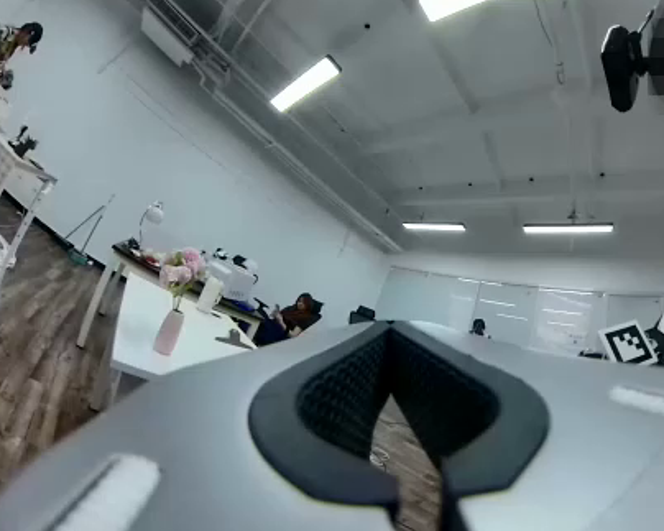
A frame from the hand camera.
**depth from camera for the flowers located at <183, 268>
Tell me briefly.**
62 centimetres from the camera.

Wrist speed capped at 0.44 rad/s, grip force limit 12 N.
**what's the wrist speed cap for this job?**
The wrist speed cap is 0.44 rad/s.

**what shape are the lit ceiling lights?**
They're long rectangles.

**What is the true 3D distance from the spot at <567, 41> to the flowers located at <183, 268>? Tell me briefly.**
Around 306 centimetres.

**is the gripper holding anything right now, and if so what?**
Nothing, it looks empty.

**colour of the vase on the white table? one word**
Pink

